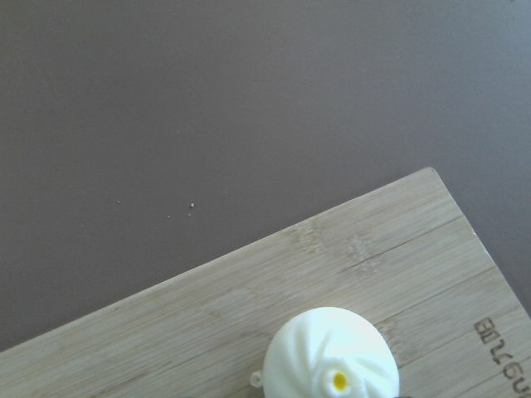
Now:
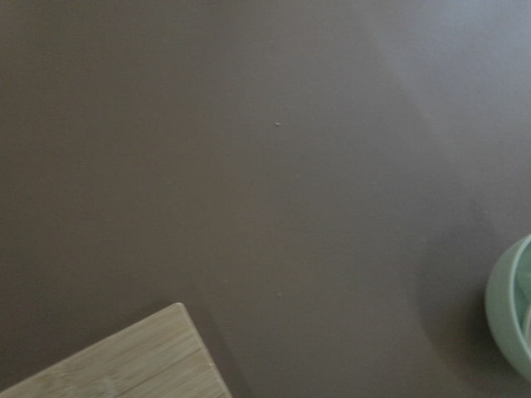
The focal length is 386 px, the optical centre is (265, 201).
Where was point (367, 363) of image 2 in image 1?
out of view
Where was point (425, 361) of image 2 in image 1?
out of view
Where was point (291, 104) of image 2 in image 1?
out of view
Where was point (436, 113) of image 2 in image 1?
out of view
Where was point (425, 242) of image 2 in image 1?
out of view
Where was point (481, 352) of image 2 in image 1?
out of view
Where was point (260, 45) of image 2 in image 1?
out of view
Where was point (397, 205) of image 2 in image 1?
out of view
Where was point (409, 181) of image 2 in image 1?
out of view
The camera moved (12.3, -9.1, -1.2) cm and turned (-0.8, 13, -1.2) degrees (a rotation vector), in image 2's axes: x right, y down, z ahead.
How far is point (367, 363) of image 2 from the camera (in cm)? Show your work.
Match in image 1: out of view, so can't triangulate
Estimated depth ≈ 28.7 cm
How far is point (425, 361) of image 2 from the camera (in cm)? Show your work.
Match in image 1: out of view, so can't triangulate
Estimated depth ≈ 29.6 cm
